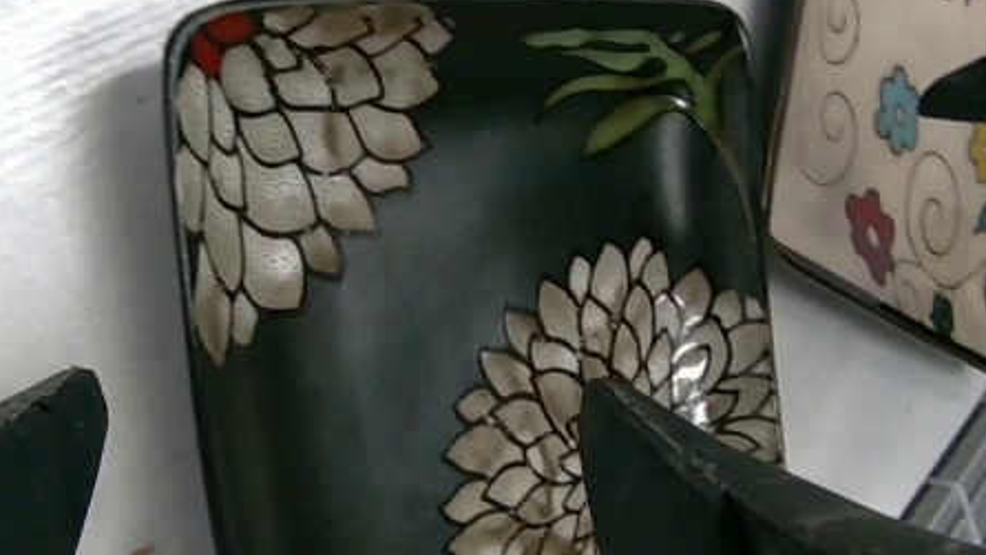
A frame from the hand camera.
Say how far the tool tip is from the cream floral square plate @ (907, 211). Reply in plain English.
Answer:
From the end effector fingertips to the cream floral square plate @ (907, 211) it is 12 in.
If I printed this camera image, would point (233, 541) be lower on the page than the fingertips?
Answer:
Yes.
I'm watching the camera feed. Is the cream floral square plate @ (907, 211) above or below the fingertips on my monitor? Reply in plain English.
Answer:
In the picture, the cream floral square plate @ (907, 211) is above the fingertips.
